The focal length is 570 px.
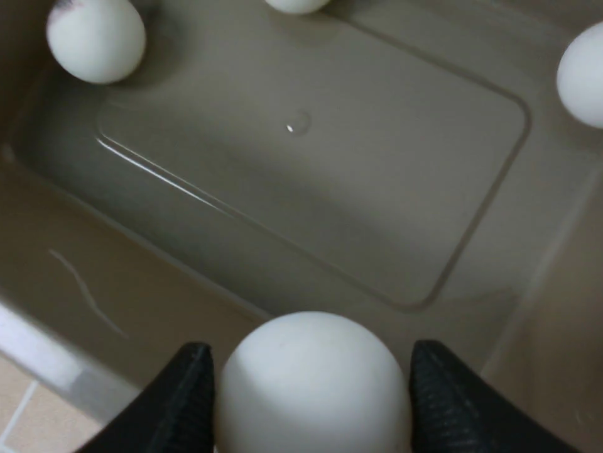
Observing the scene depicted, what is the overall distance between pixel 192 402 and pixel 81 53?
0.189 meters

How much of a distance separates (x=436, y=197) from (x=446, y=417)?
15.3 cm

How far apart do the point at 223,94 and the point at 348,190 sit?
0.071m

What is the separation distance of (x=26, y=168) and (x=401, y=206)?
173 millimetres

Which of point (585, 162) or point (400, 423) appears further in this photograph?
point (585, 162)

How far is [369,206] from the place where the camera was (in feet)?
0.783

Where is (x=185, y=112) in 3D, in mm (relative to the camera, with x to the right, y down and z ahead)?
(-52, -51, 257)

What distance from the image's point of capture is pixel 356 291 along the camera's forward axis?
23.7 centimetres

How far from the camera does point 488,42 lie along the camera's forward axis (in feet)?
0.785

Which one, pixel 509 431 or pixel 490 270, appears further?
pixel 490 270

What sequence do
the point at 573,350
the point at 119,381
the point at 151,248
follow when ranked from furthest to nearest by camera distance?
the point at 151,248 → the point at 573,350 → the point at 119,381

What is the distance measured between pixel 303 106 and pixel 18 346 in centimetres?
14.7

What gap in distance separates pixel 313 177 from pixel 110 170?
0.308ft

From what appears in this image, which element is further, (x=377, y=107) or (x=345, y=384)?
(x=377, y=107)

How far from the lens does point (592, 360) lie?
0.185 meters

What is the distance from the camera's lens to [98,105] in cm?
26.4

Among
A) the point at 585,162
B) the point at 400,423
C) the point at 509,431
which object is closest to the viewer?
the point at 509,431

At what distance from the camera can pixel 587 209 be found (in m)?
0.225

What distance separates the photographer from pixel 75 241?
0.225 m

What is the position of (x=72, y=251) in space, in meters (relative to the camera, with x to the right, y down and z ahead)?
(-0.087, 0.009, 0.217)

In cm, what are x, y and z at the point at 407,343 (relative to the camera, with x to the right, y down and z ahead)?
(4.3, 4.8, 23.1)

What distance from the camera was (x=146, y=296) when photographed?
21.1 cm

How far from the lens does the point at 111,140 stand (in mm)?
261
